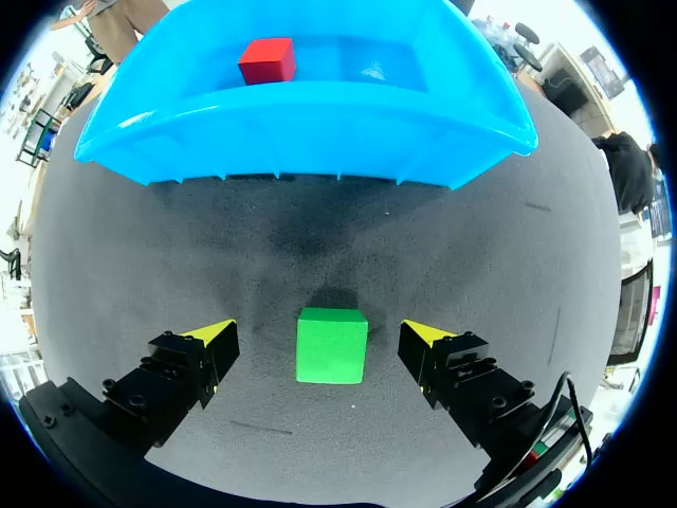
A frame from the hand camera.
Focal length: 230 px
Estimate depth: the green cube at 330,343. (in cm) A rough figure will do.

9 cm

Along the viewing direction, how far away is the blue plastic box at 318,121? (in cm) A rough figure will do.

7 cm

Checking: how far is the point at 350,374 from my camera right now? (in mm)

85 mm

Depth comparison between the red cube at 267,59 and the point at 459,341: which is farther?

The red cube at 267,59

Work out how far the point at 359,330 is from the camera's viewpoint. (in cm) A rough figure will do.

9 cm

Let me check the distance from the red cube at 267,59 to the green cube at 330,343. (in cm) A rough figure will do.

16 cm

